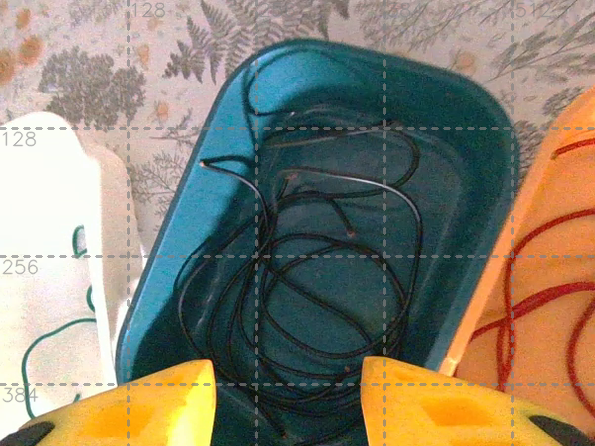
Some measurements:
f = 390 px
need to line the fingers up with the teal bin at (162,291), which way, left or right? left
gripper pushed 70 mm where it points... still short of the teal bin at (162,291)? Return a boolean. true
